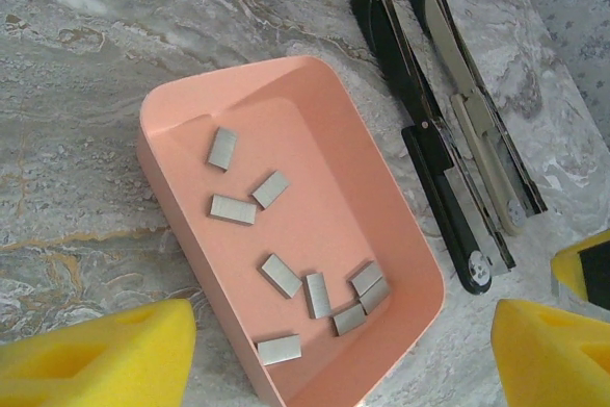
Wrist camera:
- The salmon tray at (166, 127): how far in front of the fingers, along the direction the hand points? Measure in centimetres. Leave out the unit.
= 14.7
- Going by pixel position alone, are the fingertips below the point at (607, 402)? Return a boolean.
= false
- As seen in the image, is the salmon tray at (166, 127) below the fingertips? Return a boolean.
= false
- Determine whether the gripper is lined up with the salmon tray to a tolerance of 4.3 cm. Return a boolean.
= false
